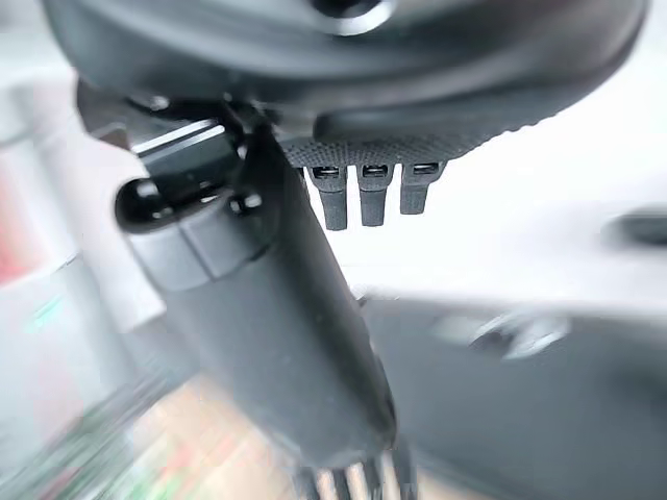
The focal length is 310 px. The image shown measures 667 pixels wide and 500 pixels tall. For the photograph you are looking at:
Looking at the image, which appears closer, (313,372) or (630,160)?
(313,372)

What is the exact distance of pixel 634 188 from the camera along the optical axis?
1.451 ft

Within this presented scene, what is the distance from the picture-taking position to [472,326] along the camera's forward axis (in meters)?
0.649

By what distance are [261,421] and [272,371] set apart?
0.017 m

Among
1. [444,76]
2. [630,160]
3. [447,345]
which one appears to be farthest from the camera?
[447,345]

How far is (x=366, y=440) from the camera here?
0.085 m

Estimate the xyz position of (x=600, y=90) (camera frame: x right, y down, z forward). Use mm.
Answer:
(365, -229, 429)

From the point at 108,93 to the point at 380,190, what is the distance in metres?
0.103

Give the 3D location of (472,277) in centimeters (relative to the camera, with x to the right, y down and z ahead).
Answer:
(27.8, 3.8, 62.8)

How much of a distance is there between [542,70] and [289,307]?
55 millimetres

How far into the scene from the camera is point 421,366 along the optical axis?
57.7 cm

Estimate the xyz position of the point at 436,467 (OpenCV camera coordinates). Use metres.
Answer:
(0.127, 0.256, 0.387)

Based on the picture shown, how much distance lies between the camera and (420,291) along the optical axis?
27.97 inches

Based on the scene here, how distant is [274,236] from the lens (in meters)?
0.056

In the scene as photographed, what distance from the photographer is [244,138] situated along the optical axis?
0.053 metres

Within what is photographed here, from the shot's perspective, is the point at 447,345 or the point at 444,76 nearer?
the point at 444,76

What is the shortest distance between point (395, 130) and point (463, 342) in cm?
63.1

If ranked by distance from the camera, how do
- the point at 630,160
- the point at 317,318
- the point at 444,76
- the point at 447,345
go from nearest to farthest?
the point at 444,76 < the point at 317,318 < the point at 630,160 < the point at 447,345

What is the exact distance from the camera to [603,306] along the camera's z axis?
0.511 metres

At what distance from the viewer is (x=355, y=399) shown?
3.06 inches

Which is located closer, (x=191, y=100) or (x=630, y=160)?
(x=191, y=100)

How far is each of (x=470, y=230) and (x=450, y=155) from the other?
566mm
